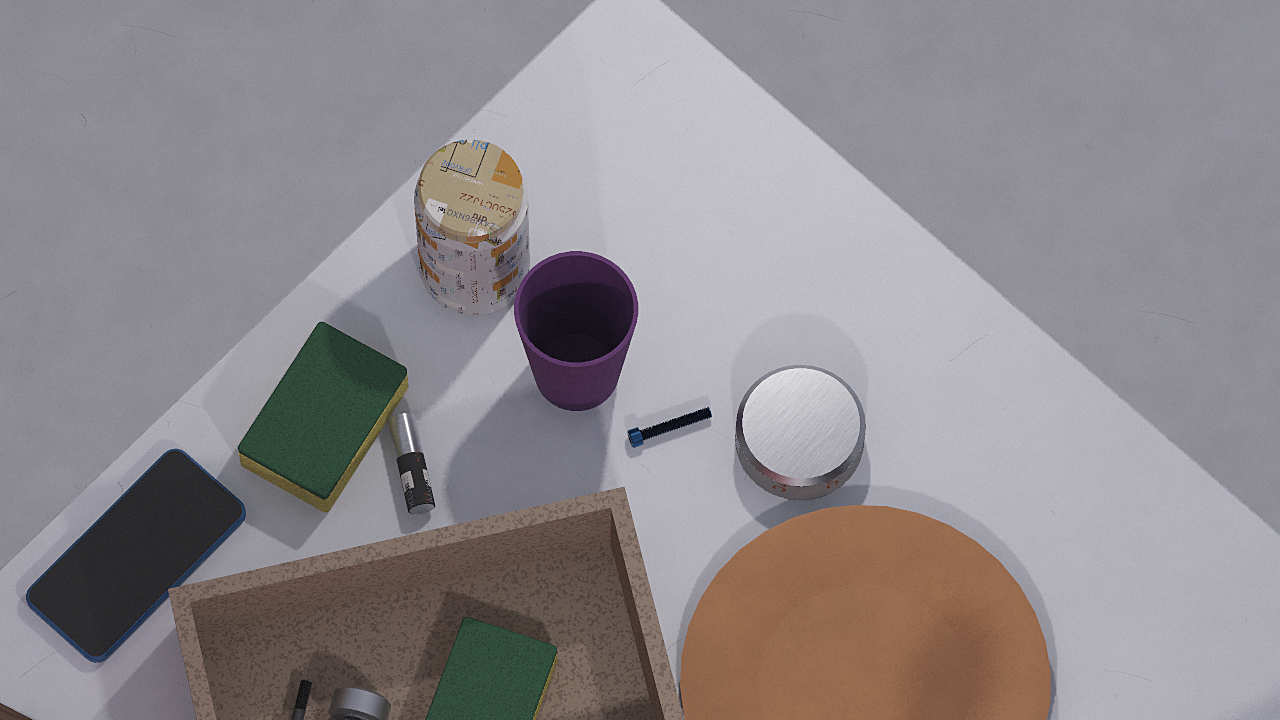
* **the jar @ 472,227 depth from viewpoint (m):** 3.73
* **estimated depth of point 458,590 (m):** 3.78
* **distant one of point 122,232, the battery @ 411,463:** point 122,232
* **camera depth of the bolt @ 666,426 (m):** 3.82
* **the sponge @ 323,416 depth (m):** 3.79
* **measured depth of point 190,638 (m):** 3.69
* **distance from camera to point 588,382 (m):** 3.76
